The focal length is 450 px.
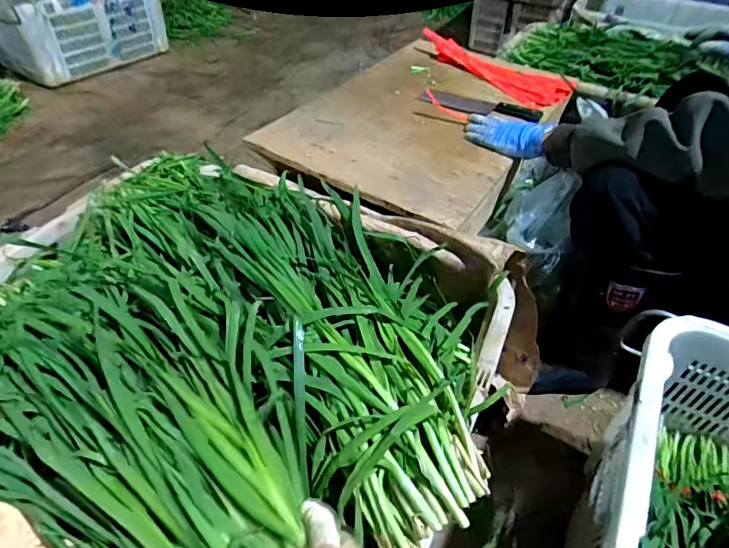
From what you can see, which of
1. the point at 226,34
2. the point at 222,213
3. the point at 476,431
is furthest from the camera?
the point at 226,34

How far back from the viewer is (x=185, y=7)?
6.711 ft

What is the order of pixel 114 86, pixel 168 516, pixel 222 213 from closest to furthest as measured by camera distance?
pixel 168 516
pixel 222 213
pixel 114 86

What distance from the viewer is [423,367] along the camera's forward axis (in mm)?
427

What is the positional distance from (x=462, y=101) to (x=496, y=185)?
28.6cm

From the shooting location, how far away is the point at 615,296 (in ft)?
2.327

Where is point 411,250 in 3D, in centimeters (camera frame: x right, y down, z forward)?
(6.9, -3.5, 66.4)

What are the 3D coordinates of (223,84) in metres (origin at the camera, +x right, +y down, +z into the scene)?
(-0.535, -0.715, 1.707)

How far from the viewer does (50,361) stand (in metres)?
0.472

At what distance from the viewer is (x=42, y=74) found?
5.166ft

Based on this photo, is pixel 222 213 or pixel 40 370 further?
pixel 222 213

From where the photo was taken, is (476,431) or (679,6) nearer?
(476,431)

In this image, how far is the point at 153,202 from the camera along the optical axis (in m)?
0.674

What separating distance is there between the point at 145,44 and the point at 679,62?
1803mm

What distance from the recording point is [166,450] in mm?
374

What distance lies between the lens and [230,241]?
21.32 inches

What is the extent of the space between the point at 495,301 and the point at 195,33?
2023 mm

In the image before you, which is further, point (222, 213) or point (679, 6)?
point (679, 6)

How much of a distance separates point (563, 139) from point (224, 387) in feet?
2.073

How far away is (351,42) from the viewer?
6.871ft

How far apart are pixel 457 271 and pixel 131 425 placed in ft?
1.456

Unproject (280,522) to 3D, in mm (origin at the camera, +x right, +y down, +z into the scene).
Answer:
(-62, 184, 335)

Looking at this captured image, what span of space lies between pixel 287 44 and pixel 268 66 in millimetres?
258
